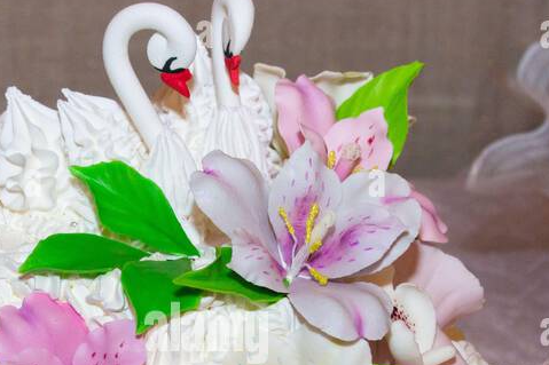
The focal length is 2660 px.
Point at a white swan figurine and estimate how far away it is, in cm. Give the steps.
Location: (133, 105)
Opposite edges: (132, 165), (144, 4)
Size in pixels = √((144 − 132)² + (165 − 4)²) = 161 px
Real size ≈ 7.0 cm
Distance = focal length × real size ÷ size in pixels = 2660 × 7.0 ÷ 161 = 115.7 cm
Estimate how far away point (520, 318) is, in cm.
169.1
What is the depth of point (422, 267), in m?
1.19
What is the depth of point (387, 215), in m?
1.11
